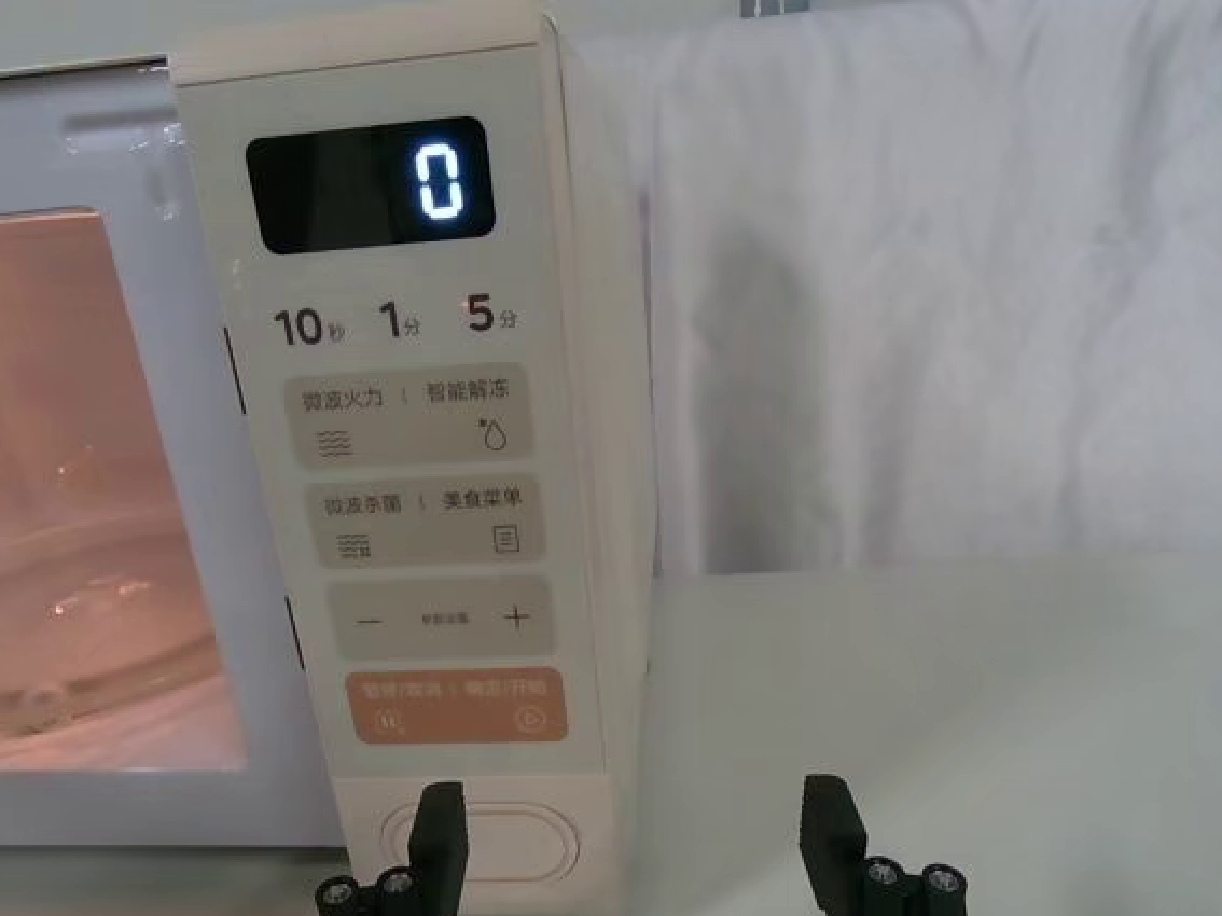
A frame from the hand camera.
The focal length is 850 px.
Lengthwise, the orange key at (455, 705) comes in at around 5.8 centimeters.
Between the display at (371, 182) and the orange key at (455, 705), the one closer to the camera is the display.
The distance separating the cream pill-shaped button at (496, 835) and the orange key at (455, 705) is roughly 4.4 centimeters.
